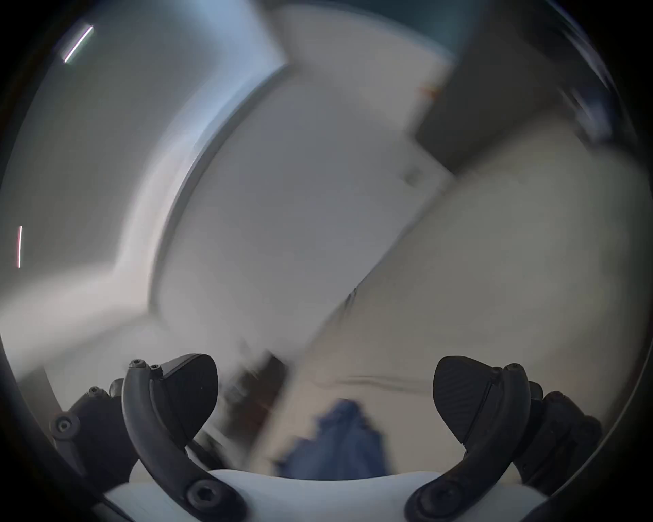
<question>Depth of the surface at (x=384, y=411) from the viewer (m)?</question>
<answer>0.33m</answer>
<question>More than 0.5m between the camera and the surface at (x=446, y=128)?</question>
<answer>yes</answer>
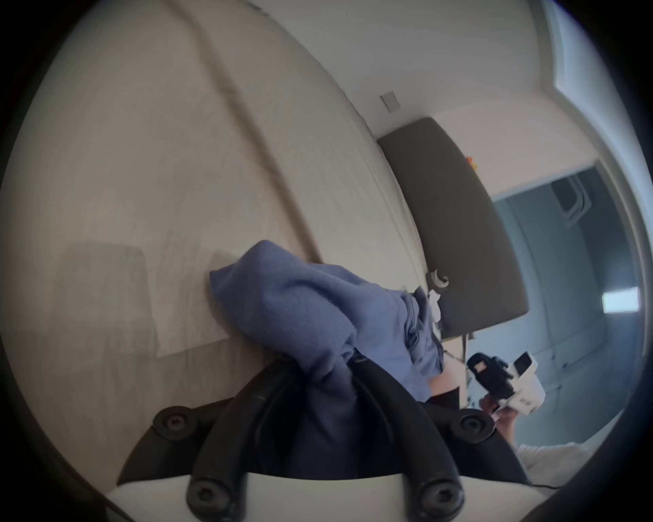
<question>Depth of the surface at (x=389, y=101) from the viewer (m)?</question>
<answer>1.00m</answer>
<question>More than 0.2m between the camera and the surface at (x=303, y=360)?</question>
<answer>no</answer>
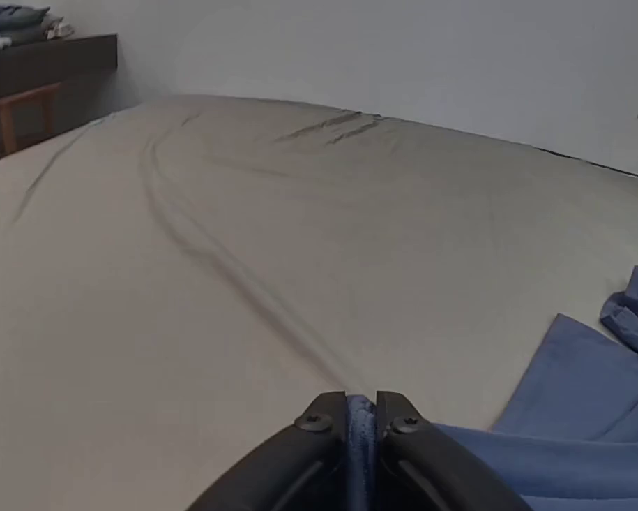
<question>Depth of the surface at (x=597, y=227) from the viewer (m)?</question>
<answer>0.64m</answer>
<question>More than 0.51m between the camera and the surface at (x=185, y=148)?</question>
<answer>yes</answer>
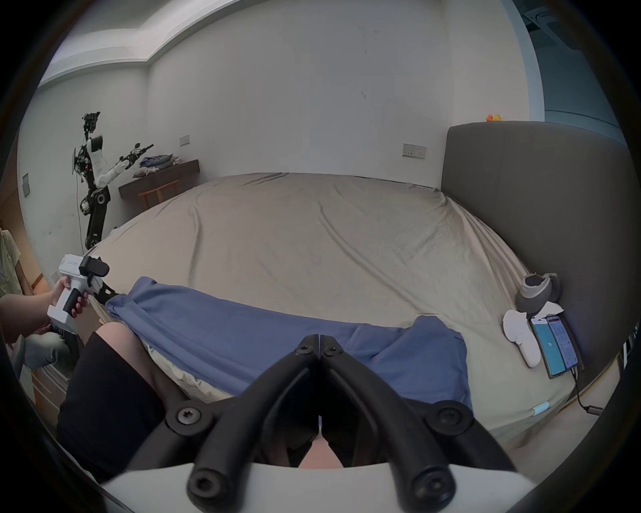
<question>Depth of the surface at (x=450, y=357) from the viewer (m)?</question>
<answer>0.19m</answer>
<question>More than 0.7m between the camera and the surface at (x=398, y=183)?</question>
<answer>yes</answer>
